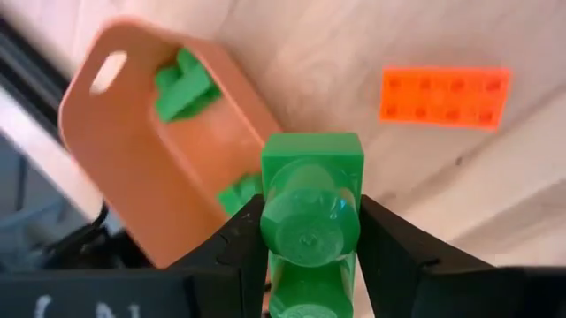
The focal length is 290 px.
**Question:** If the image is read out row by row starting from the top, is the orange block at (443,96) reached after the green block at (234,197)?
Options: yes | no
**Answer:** no

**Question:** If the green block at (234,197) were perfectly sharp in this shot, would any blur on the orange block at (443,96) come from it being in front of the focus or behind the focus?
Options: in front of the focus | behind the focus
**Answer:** in front of the focus

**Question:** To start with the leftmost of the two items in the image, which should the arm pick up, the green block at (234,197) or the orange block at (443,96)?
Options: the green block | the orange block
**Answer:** the green block

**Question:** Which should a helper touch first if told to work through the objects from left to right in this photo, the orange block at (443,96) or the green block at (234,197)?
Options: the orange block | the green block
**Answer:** the green block

